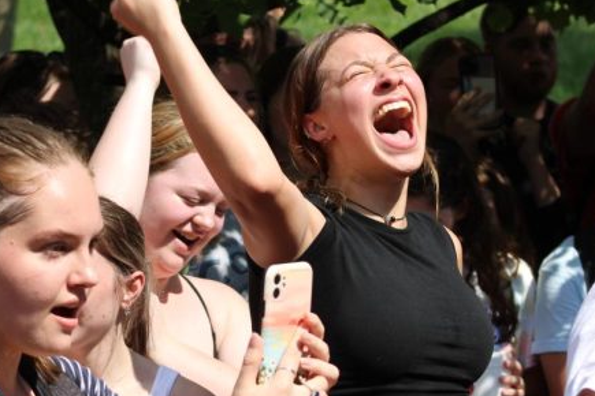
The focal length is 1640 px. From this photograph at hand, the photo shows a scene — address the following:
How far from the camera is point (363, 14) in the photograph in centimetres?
1215

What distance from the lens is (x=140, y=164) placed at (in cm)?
374

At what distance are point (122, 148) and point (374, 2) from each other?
2531 mm

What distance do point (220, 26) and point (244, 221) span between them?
2509 mm

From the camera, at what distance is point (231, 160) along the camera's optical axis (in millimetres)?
3015

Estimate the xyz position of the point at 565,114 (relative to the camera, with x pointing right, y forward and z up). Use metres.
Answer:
(1.14, 7.06, 0.36)

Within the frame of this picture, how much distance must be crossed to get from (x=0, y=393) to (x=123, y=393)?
1091 mm

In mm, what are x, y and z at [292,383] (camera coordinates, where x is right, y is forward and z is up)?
(-9, 2494, -280)

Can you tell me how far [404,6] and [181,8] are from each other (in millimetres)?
805

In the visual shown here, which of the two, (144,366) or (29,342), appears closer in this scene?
(29,342)

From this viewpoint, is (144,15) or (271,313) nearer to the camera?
(271,313)

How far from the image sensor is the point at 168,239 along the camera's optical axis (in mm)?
4045

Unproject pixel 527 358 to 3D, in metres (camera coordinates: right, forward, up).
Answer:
(0.76, 5.50, -0.53)

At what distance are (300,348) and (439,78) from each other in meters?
4.57

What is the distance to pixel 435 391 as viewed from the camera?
3.42 metres

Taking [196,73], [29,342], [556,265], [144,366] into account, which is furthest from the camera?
[556,265]

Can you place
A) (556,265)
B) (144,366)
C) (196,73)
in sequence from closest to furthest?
(196,73) → (144,366) → (556,265)

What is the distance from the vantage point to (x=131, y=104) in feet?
12.4

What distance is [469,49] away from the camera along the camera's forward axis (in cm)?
704

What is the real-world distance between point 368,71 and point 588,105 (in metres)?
3.41

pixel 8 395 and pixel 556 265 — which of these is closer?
pixel 8 395

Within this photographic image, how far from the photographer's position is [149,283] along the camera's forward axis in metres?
3.66

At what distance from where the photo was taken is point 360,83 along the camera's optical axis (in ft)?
11.6
